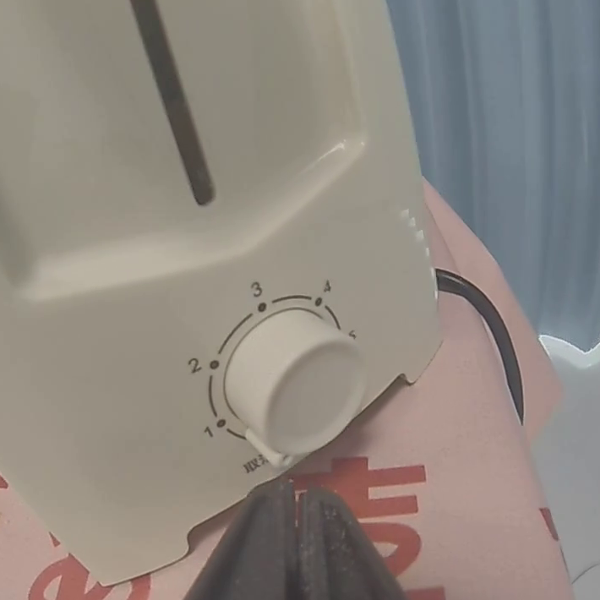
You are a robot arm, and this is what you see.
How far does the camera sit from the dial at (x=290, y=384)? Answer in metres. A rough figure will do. 0.08
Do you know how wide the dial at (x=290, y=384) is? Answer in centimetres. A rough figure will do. 3
